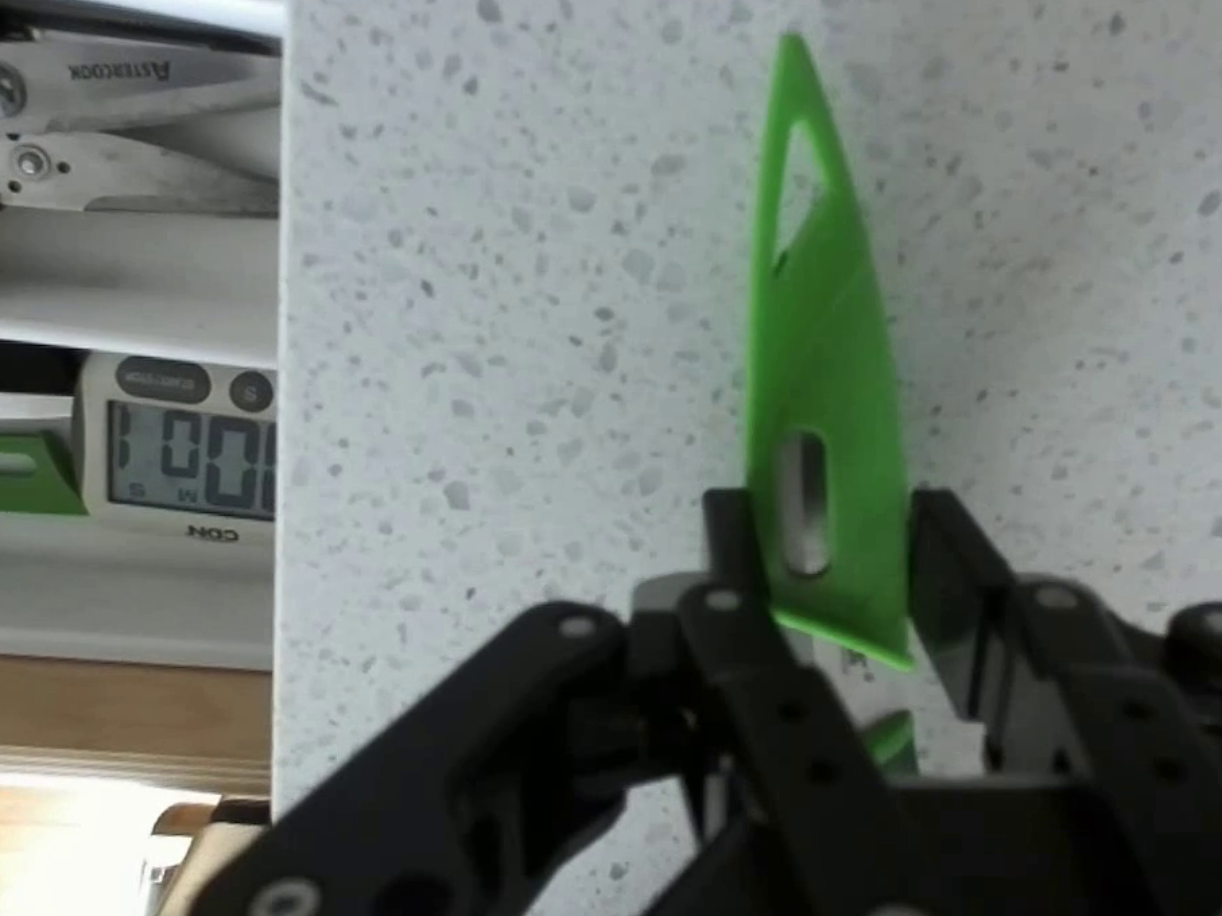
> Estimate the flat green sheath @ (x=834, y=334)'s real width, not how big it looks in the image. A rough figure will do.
23 millimetres
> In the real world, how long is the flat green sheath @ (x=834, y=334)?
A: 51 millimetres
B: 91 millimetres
B
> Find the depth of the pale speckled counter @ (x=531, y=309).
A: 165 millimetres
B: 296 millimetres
A
